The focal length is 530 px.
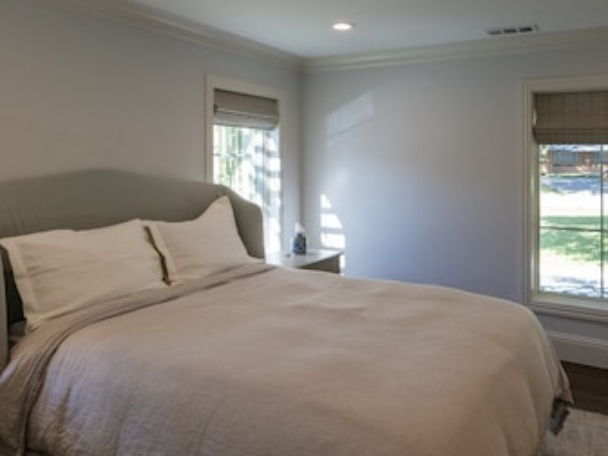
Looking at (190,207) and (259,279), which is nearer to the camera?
(259,279)

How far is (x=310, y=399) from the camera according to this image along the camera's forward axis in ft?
4.83

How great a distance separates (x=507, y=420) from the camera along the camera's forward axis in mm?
1601

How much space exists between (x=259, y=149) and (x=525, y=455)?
3357 mm

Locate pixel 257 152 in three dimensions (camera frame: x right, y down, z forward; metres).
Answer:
(-0.37, -0.64, 4.50)

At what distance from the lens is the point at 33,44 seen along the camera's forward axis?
2.83 metres

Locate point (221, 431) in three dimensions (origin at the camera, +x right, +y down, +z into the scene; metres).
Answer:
(-0.22, 0.56, 1.51)

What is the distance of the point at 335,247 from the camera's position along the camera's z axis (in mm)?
4777

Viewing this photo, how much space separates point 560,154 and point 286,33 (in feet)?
7.29

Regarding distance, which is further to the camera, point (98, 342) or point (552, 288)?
point (552, 288)

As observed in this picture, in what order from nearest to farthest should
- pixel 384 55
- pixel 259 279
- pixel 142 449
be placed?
pixel 142 449 → pixel 259 279 → pixel 384 55

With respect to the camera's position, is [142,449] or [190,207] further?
[190,207]

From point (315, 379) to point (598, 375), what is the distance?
289 centimetres

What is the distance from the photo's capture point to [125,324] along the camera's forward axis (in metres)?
2.13

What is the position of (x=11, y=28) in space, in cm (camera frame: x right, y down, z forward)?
(-144, -100, 274)

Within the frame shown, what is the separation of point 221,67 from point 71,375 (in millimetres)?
2617

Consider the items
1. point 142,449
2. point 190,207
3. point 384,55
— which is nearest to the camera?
point 142,449

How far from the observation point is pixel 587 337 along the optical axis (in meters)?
3.75

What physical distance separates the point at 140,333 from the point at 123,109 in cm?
174

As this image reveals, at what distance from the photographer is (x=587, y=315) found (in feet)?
12.2

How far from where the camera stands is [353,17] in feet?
11.0

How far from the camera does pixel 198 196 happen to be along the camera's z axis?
3.60 m

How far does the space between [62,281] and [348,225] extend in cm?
273
